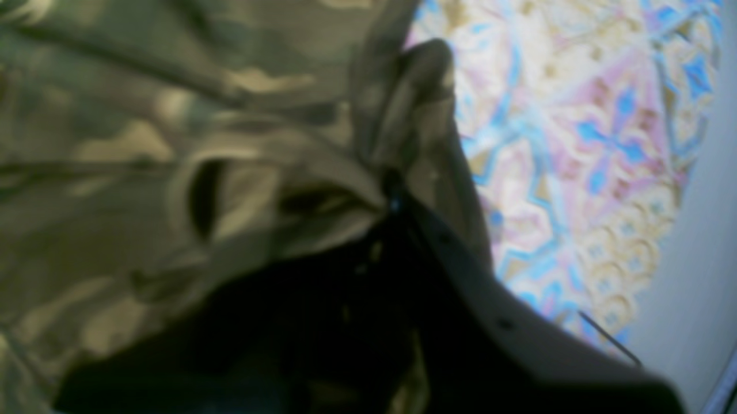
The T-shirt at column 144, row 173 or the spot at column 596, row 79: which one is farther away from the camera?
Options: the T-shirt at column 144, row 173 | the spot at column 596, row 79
the spot at column 596, row 79
